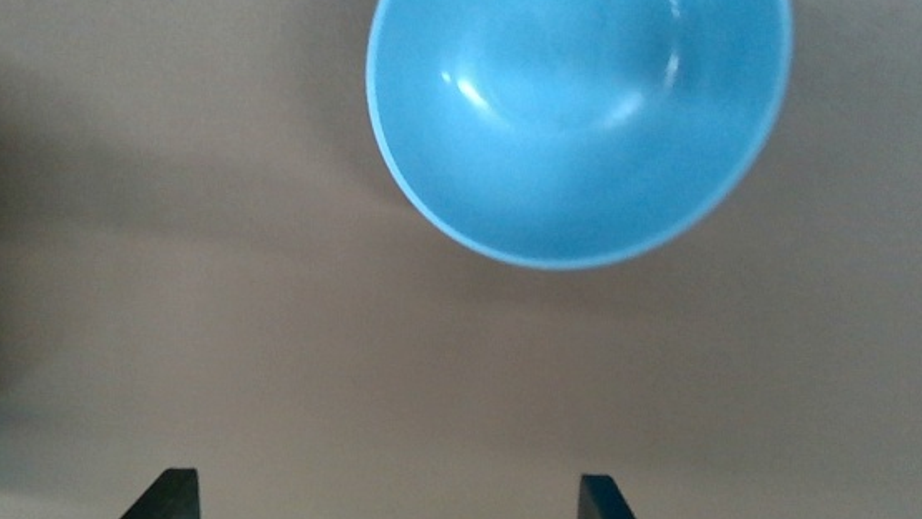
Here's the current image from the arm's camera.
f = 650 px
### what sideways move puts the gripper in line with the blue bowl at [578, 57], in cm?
6.9 cm to the right.

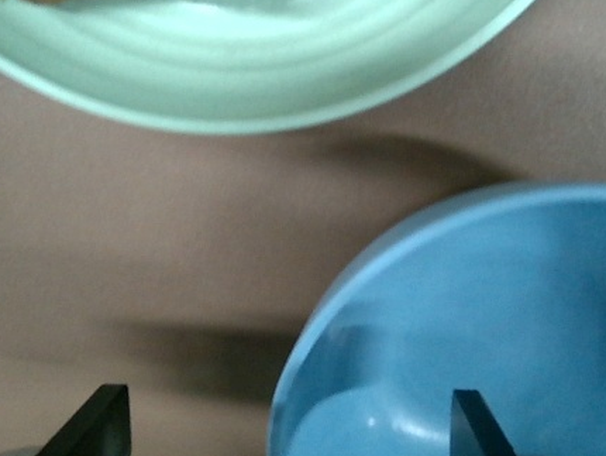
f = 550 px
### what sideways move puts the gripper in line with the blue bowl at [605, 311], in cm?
9.8 cm to the right.

